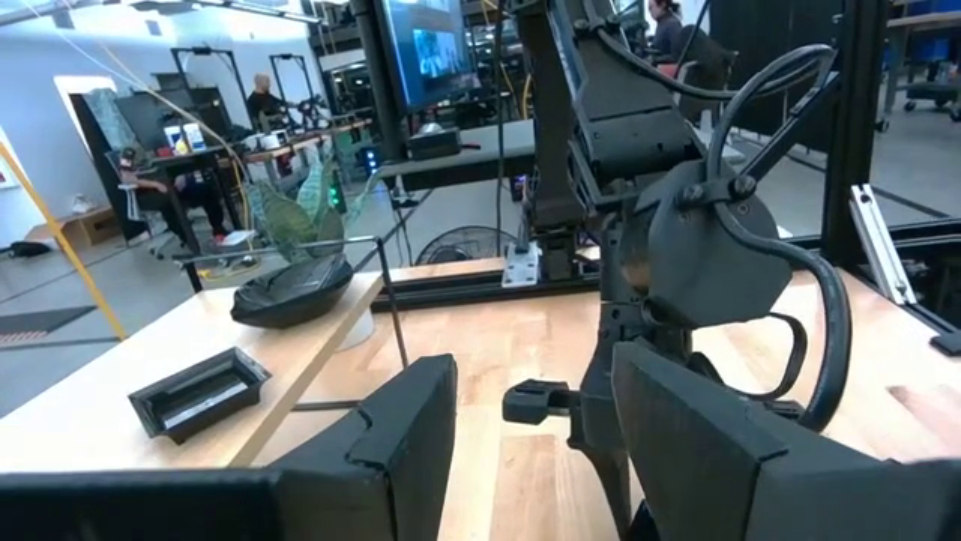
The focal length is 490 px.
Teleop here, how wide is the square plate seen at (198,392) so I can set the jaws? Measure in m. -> About 0.032 metres.
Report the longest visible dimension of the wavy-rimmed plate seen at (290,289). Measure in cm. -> About 9.0 centimetres.
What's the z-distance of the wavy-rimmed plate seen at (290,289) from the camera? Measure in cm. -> About 36.0 centimetres.
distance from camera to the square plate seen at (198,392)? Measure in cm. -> About 26.0 centimetres.
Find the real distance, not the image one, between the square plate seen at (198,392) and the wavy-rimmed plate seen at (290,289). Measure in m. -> About 0.114 metres.
